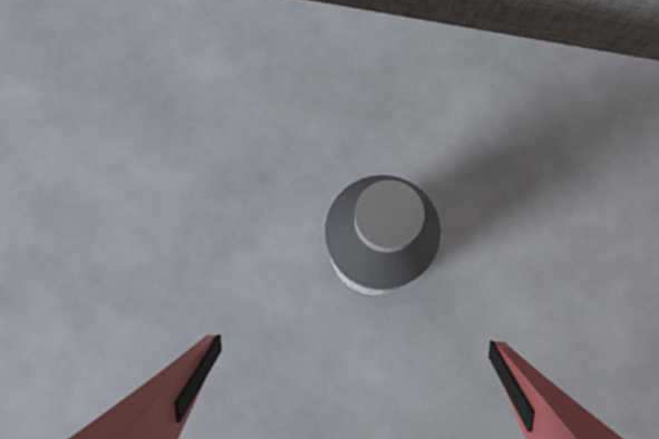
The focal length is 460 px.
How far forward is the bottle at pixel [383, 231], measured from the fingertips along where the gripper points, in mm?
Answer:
51 millimetres
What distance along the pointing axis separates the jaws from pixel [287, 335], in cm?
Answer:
15.2 centimetres
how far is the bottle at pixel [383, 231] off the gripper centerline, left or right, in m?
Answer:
right 0.012 metres
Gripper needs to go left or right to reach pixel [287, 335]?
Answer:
left
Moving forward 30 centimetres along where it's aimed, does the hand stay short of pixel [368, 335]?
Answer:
no
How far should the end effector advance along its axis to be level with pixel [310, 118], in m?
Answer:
0.219 metres
